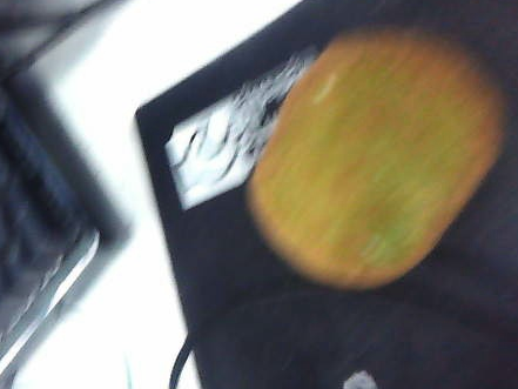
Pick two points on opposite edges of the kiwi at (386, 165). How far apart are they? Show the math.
Physical size ≈ 5.3 cm
Edge pixels: (289, 93), (456, 217)
Apparent size = √((456 - 289)² + (217 - 93)²) = 208 px
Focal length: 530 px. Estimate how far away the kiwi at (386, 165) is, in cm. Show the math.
Distance from the camera = focal length × physical size / apparent size = 530 × 5.3 / 208 = 13.5 cm
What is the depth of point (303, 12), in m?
0.20
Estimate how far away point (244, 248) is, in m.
0.21
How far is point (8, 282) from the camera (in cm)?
23.8
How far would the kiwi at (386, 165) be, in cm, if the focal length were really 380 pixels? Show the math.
Distance from the camera = focal length × physical size / apparent size = 380 × 5.3 / 208 = 9.7 cm
